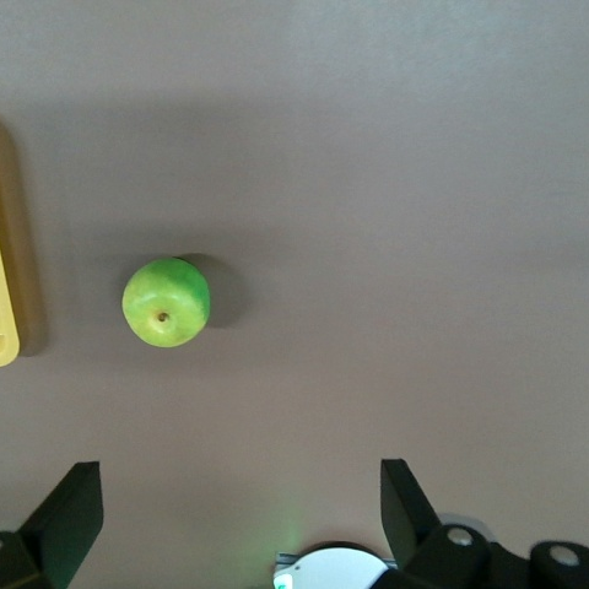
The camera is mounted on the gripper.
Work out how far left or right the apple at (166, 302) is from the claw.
3in to the left.
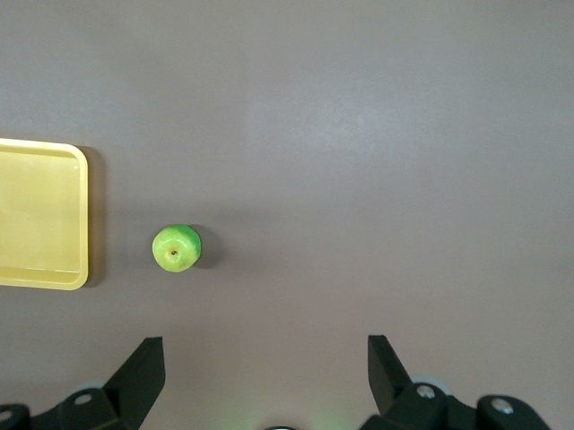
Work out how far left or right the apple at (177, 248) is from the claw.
7in to the left.
